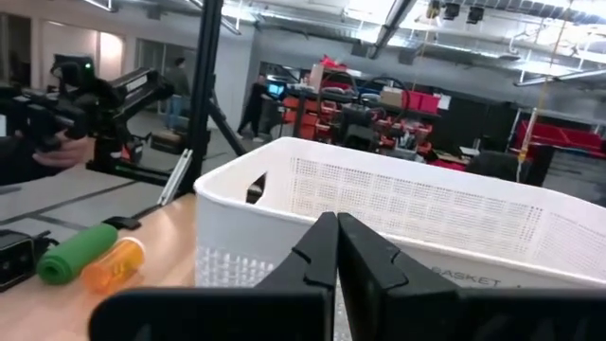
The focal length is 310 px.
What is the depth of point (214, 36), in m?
0.68
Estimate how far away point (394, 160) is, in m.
0.40
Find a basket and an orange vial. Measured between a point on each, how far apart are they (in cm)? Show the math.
Basket: at (497, 232), depth ≈ 39.3 cm
Orange vial: at (108, 273), depth ≈ 36.6 cm
Offset across the image ≈ 48.9 cm
Depth offset = 39.3 - 36.6 = 2.7 cm
Distance = √(offset across the image² + depth offset²) = √(48.9² + 2.7²) = 49.0 cm
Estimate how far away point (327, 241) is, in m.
0.08
